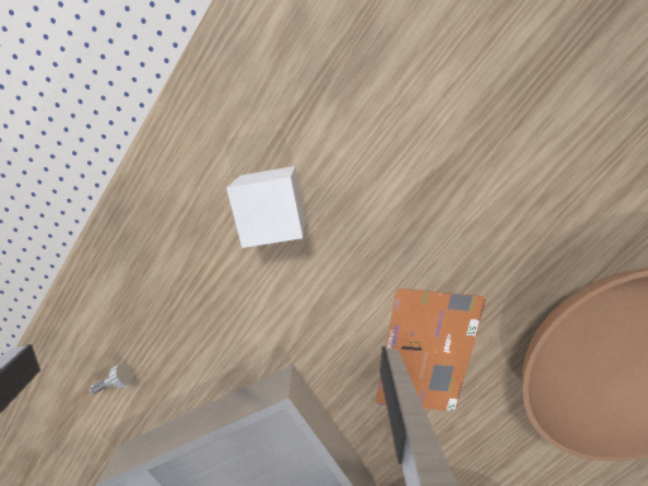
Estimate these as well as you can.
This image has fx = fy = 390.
Prompt: Say the depth of the spot at (25, 157). (Unit: cm) Leave out the unit.
Response: 82.9

Prompt: the bolt at (117, 377) further from lens than the block at (267, 206)
(yes/no)
Response: yes

Prompt: Work out how far the tray at (247, 448) is from the camera's viewpoint. (Unit: cm) Leave out the unit.
Response: 27.2

Prompt: I need to know: is the card at (434, 342) nearer the camera than the spot at (132, 187) is? (yes/no)
Response: no

Prompt: From where this photo was taken, how far away is the bowl at (592, 371) (cm)? Leave out the unit.
Response: 24.7

Prompt: The spot at (360, 370) — depth (cm)? Leave out the unit.
Response: 25.2

